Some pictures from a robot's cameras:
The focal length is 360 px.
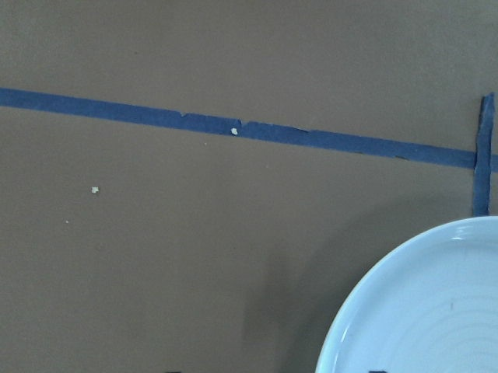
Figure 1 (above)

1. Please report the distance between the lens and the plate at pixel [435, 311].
Roughly 182 millimetres.
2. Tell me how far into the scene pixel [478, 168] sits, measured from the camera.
Roughly 199 millimetres.
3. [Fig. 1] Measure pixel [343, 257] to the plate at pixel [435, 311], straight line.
Roughly 53 millimetres.
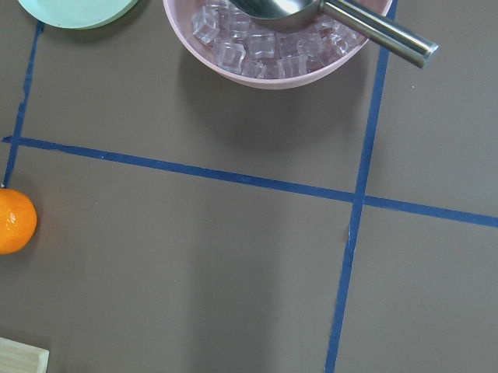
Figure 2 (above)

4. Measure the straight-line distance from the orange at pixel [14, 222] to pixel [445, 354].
Roughly 461 millimetres.
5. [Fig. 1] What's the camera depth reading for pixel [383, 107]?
Roughly 200 millimetres.
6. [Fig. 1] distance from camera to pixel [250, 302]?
Roughly 184 millimetres.
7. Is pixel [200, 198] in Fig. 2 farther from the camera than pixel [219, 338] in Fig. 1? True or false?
True.
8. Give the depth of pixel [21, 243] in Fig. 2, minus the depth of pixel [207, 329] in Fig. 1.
212 millimetres.
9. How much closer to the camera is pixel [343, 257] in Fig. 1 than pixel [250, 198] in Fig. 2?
199 millimetres.
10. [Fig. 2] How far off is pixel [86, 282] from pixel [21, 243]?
Roughly 80 millimetres.
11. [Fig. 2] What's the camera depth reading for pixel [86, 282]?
Roughly 405 millimetres.
